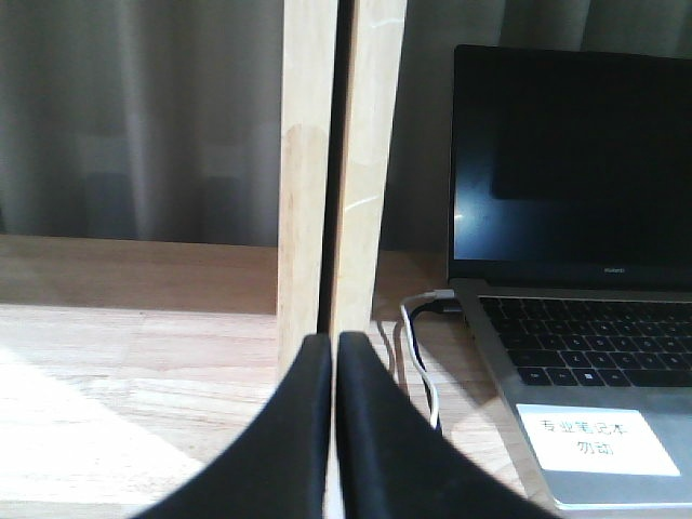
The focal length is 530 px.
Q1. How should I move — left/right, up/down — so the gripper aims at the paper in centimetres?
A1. Slide 14.4 centimetres to the right and 15.8 centimetres down.

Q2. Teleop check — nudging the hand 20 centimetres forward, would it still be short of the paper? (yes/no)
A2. No.

